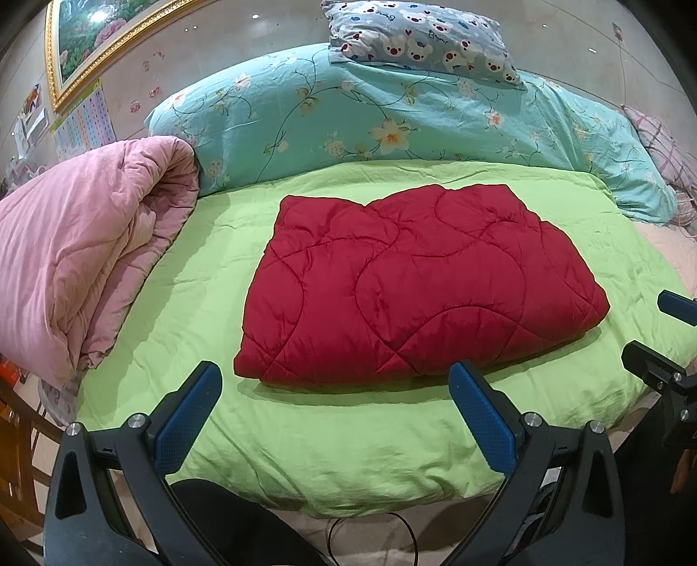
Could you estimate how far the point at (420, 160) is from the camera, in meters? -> Somewhere near 0.648 meters.
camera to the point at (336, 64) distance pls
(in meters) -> Maybe 0.491 meters.
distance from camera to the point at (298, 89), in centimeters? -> Looks like 52.5 centimeters.
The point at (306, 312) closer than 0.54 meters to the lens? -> yes
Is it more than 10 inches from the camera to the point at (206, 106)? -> yes
